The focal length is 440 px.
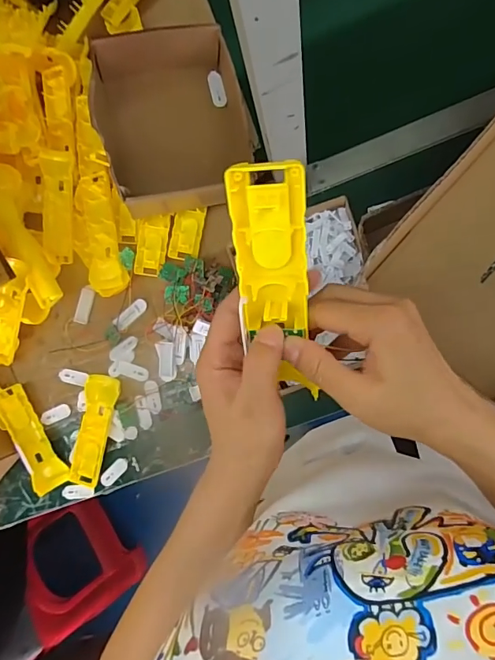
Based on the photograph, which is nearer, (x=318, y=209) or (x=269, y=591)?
(x=269, y=591)

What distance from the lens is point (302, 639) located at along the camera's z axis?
194 mm

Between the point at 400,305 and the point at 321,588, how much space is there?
0.536 feet

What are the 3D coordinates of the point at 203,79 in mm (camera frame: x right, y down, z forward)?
(-60, -342, 607)

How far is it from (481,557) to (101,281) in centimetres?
54.9

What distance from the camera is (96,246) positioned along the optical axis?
0.621 meters

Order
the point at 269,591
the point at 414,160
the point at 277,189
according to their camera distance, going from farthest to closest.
the point at 414,160 > the point at 277,189 > the point at 269,591

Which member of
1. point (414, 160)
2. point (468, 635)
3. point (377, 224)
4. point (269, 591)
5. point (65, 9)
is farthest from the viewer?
point (65, 9)

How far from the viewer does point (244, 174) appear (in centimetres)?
24.8

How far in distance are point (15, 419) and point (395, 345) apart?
1.899ft

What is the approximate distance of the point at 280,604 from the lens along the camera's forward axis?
0.675 feet

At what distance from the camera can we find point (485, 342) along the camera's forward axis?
512 millimetres

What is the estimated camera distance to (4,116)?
1.978 ft

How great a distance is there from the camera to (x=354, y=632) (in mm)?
192

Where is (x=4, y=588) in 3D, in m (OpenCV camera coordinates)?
(-0.459, 0.488, 0.837)

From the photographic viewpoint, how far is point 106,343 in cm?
66.1

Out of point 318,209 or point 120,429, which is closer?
point 318,209

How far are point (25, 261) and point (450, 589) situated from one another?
601mm

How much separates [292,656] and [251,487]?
109 mm

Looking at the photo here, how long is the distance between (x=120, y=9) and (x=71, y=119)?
182mm

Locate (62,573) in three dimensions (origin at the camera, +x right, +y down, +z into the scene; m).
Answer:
(-0.458, 0.604, 1.099)

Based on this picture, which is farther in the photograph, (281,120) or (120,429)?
(120,429)

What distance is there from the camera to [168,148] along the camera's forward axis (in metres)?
0.630
